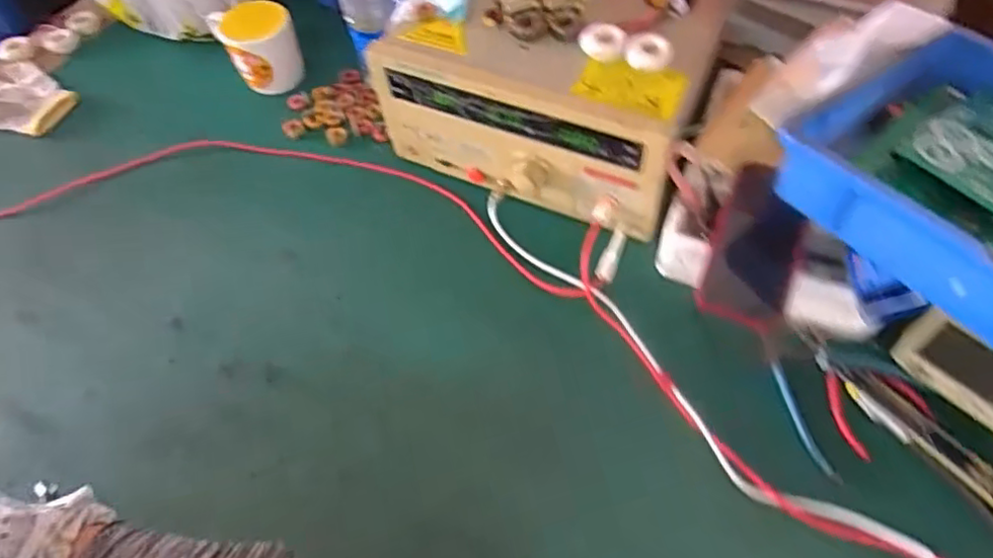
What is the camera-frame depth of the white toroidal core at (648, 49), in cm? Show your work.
Opposite edges: (623, 52), (673, 52)
True span across the view: about 4.8 cm
Span in the image = 673 - 623 = 50 px
Focal length: about 640 px
Depth = focal length * true span / span in the image = 640 * 4.8 / 50 = 61.4 cm
